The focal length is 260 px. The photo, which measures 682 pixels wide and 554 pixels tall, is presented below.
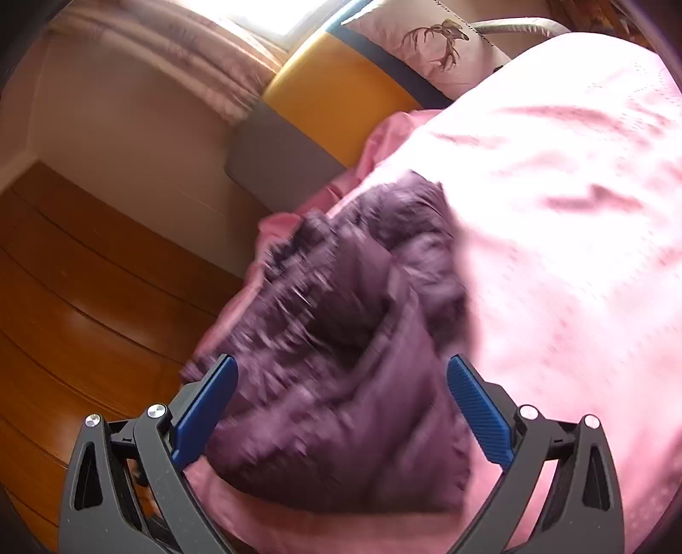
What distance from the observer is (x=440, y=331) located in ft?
0.608

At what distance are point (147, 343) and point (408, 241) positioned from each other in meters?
1.433

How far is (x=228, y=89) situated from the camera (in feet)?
2.753

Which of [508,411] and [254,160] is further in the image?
[254,160]

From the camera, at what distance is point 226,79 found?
797mm

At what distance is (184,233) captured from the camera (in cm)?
147.6

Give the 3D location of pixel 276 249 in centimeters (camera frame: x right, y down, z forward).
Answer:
(-12.2, -7.1, 47.9)

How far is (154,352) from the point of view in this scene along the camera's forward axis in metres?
1.086

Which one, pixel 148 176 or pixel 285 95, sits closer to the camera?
pixel 285 95

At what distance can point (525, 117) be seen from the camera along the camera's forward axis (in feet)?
0.601

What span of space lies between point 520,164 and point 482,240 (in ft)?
0.297

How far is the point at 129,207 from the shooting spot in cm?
122.8

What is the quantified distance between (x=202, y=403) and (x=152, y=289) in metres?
1.581

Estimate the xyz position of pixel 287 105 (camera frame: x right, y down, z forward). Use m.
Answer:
(-0.208, -0.708, 0.818)

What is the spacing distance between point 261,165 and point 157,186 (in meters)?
0.788

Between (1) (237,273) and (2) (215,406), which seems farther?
(1) (237,273)

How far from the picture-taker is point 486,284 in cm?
17.9

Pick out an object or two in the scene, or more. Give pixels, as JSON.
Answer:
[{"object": "jacket", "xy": [349, 367]}, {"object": "deer-print pillow", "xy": [434, 47]}]
